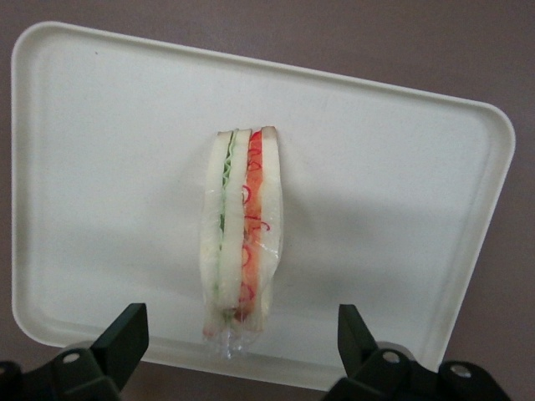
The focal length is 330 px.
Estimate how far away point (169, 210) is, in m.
0.269
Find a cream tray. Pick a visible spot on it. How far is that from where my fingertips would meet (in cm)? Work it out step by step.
Where the fingertips would meet: at (245, 308), depth ≈ 16.3 cm
Cream tray: at (100, 151), depth ≈ 26.0 cm
Forward = object depth − fingertip depth = 26.0 − 16.3 = 9.7 cm
Right of the fingertips ≈ -12.4 cm
Down from the fingertips ≈ -9.5 cm
Distance = √(forward² + right² + down²) = √(9.7² + (-12.4)² + (-9.5)²) = 18.4 cm
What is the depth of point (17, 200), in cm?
26.5
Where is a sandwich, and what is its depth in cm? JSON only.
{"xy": [241, 251], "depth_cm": 19.1}
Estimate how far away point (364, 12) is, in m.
0.234
